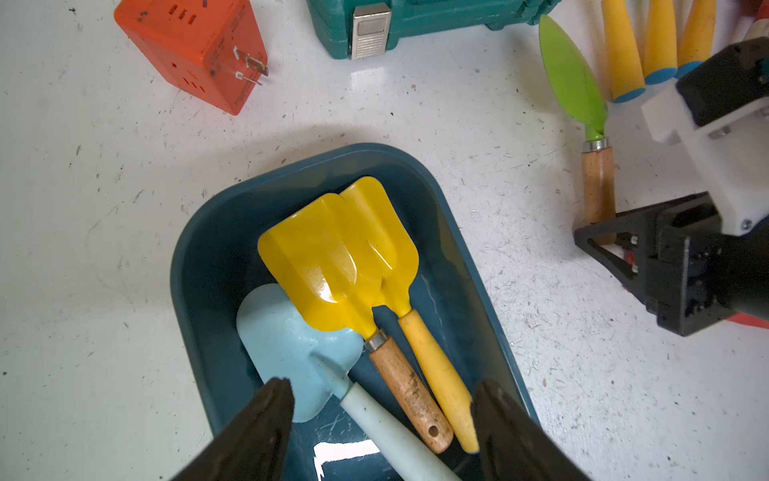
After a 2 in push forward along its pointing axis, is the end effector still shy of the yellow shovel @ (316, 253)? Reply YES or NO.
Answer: YES
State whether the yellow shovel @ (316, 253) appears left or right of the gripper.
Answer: left
